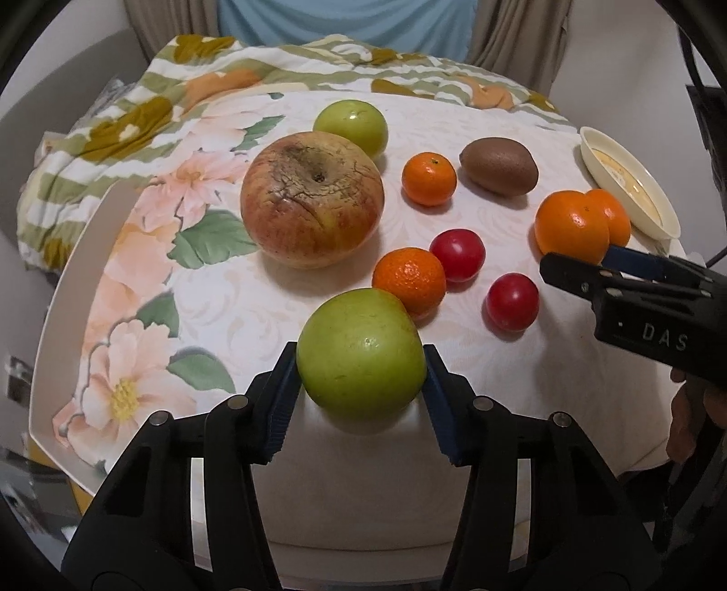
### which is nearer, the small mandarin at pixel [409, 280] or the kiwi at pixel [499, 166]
The small mandarin.

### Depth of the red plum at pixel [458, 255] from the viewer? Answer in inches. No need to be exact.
6 inches.

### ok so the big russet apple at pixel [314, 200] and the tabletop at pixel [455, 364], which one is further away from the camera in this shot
The tabletop.

